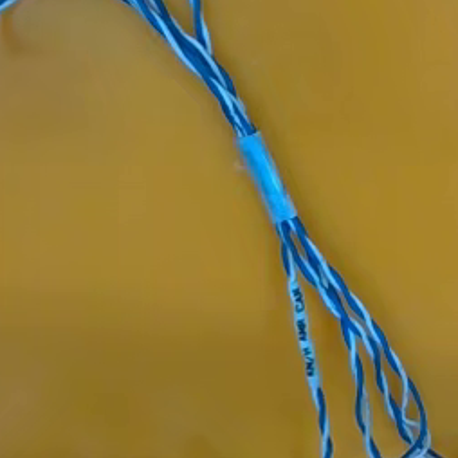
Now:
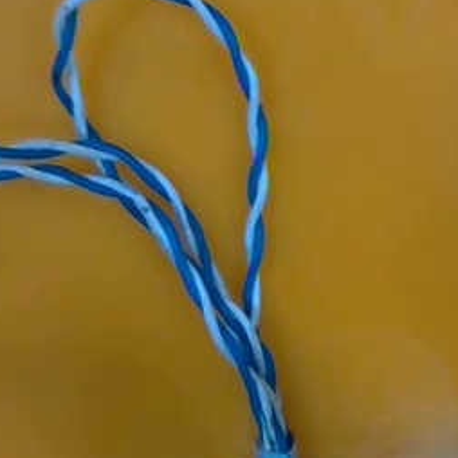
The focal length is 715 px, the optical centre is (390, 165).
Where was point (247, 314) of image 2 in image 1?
[202, 45]
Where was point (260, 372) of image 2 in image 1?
[221, 83]
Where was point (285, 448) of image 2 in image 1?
[251, 131]
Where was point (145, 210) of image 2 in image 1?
out of view
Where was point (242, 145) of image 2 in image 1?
out of view
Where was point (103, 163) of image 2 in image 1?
out of view
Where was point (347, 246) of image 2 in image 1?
out of view
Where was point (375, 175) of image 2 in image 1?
out of view
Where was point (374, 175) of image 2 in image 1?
out of view
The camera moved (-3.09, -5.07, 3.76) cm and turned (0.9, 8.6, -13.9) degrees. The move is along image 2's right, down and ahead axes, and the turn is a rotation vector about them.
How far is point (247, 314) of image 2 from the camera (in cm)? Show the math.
In image 1: (202, 45)
Lens distortion: small
Corrected for the turn = (202, 45) rotated by (-0.9, -8.6, 13.9) degrees = (119, -6)
Parallax in y = -6 − 314 = -320 px
Pixels from centre = -6 − 165 = -171 px
Depth = (focal length × move down − pixels from centre × move ahead) / parallax = (715 × (-5.07) − (-171) × 3.76) / (-320) = (-3625.05 − (-642.96)) / (-320) = -2982.09 / (-320) = 9.3 cm
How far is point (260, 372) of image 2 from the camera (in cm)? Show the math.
In image 1: (221, 83)
Lens distortion: small
Corrected for the turn = (221, 83) rotated by (-0.9, -8.6, 13.9) degrees = (129, 38)
Parallax in y = 38 − 372 = -334 px
Pixels from centre = 38 − 165 = -127 px
Depth = (focal length × move down − pixels from centre × move ahead) / parallax = (715 × (-5.07) − (-127) × 3.76) / (-334) = (-3625.05 − (-477.52)) / (-334) = -3147.53 / (-334) = 9.4 cm
